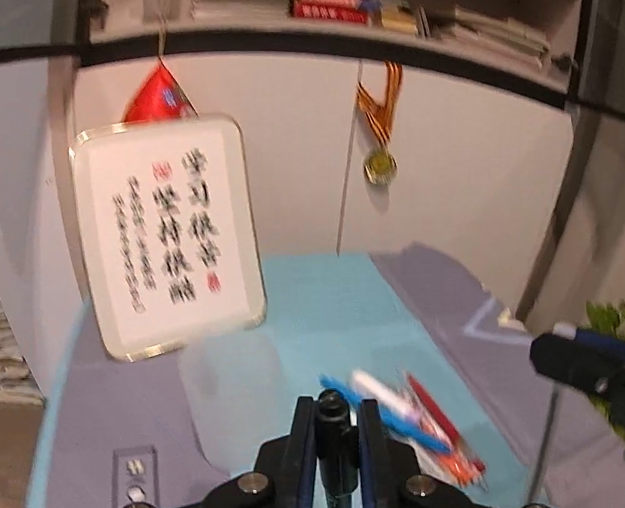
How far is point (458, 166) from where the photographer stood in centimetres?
74.0

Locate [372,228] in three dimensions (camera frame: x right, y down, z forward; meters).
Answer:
(0.124, -0.054, 0.784)

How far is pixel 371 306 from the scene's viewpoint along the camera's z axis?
0.48 m

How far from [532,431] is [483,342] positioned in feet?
0.47

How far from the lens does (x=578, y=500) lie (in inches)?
8.87

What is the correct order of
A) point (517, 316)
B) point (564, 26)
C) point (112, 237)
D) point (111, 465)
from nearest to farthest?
point (111, 465), point (112, 237), point (564, 26), point (517, 316)

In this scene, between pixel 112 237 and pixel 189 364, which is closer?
pixel 189 364

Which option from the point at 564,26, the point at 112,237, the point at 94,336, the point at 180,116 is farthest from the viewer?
the point at 564,26

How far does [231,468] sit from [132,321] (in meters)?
0.19

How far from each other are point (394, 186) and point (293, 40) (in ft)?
1.14

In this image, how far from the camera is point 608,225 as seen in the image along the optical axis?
72.6 cm

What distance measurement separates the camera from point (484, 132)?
0.71 metres

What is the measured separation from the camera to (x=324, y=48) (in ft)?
2.04

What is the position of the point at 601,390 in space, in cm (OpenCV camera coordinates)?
(9.9, 4.3, 9.6)

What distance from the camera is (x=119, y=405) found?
307 mm

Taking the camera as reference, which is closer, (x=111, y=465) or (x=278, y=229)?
(x=111, y=465)

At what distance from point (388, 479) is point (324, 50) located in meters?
0.69

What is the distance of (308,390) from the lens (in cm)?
35.0

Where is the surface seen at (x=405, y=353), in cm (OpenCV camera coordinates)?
(10.3, 11.0, 40.5)

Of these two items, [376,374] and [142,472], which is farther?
[376,374]

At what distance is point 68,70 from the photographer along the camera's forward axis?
0.53 m

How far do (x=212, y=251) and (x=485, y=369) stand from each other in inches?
13.10

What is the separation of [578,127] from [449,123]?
14.26 inches
